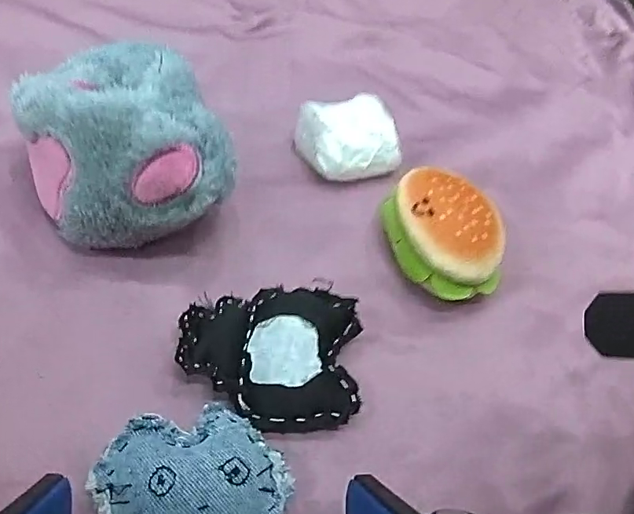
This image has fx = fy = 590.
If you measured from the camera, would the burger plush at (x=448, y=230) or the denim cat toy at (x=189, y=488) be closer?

denim cat toy

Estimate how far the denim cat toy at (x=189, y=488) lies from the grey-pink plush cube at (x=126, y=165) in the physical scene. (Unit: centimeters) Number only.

11.0

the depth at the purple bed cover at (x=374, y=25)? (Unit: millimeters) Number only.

373

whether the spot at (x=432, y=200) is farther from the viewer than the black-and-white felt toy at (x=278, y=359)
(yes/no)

yes

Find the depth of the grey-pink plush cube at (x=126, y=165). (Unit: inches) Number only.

7.6

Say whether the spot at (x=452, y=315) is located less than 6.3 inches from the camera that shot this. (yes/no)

no

